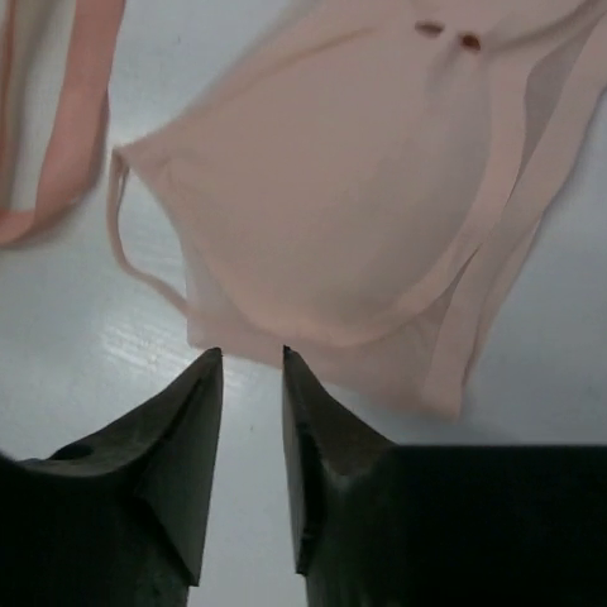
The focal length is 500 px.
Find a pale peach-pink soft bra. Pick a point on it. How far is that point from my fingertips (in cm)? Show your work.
Where the fingertips would meet: pixel (250, 363), depth ≈ 14.9 cm
Pale peach-pink soft bra: pixel (357, 186), depth ≈ 22.0 cm
Ahead = object depth − fingertip depth = 22.0 − 14.9 = 7.1 cm
Right of the fingertips ≈ 4.5 cm
Down from the fingertips ≈ -6.9 cm
Straight-line distance = √(ahead² + right² + down²) = √(7.1² + 4.5² + (-6.9)²) = 10.9 cm
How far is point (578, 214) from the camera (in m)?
0.203
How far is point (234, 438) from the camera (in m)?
0.234
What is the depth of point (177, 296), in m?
0.237
